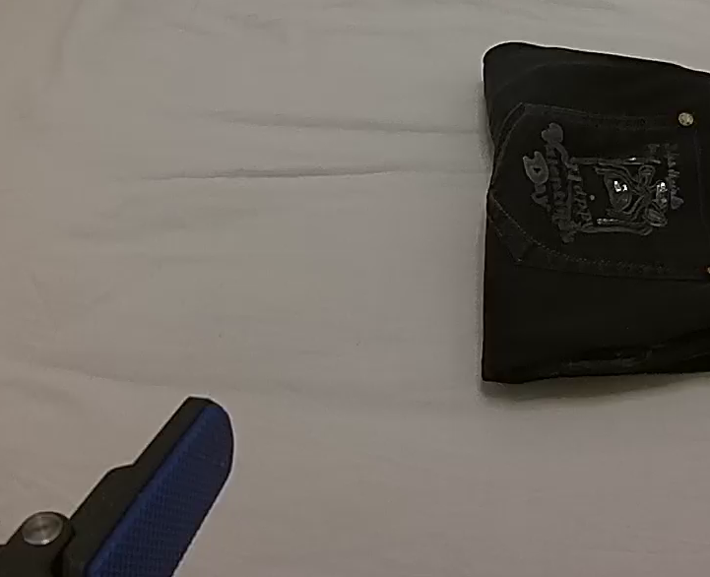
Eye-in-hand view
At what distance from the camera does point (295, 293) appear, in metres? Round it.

0.29 metres

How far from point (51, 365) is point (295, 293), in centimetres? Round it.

14 centimetres

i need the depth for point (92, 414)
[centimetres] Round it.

27 centimetres

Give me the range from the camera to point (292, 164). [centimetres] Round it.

34 centimetres

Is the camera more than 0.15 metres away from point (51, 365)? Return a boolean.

true

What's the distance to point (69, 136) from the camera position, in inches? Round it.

15 inches

